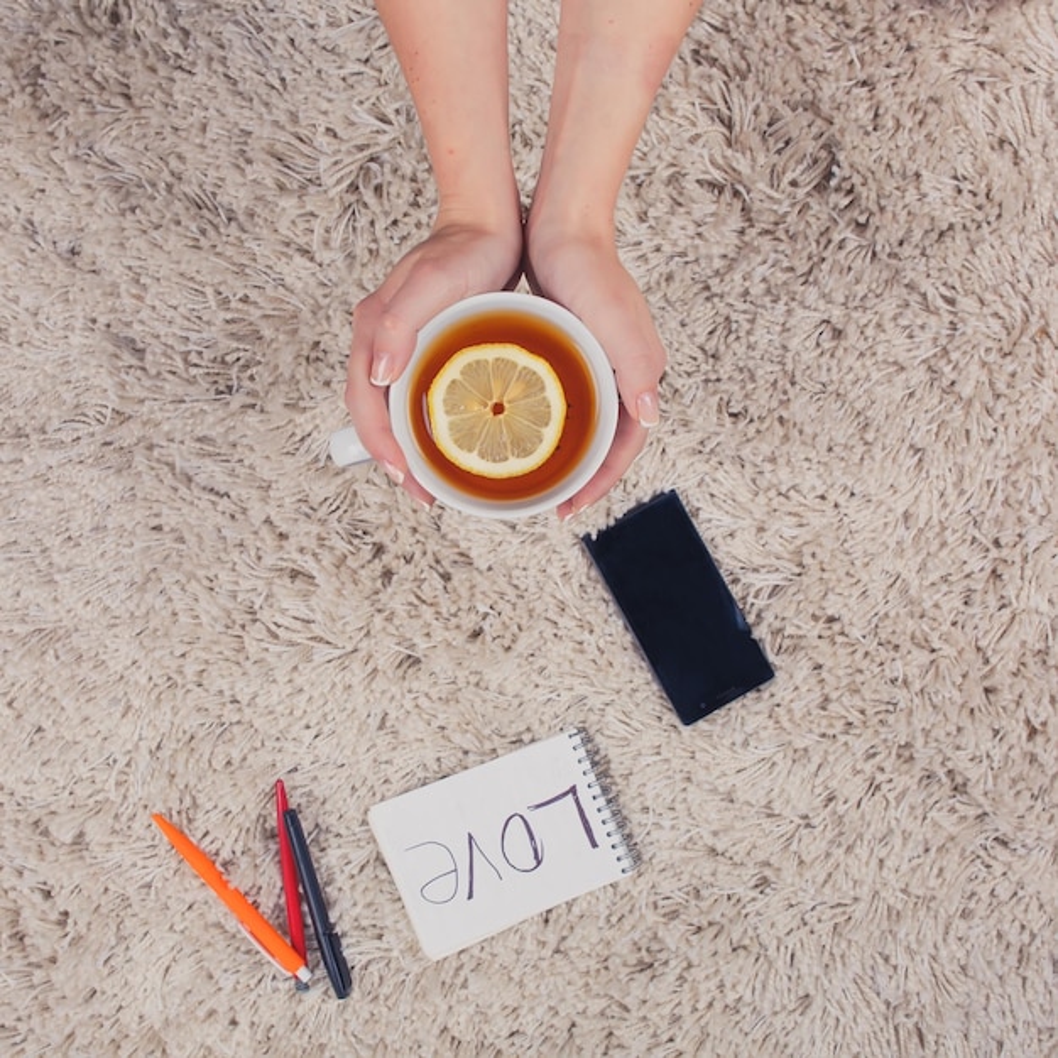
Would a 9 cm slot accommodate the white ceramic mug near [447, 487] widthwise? no
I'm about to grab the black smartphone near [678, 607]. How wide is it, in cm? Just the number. 6.6
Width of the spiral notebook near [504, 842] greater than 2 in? yes
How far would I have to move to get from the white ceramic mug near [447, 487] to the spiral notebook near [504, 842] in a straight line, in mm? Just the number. 260
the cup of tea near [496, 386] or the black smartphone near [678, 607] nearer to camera cup of tea
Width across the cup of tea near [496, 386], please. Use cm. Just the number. 11.7
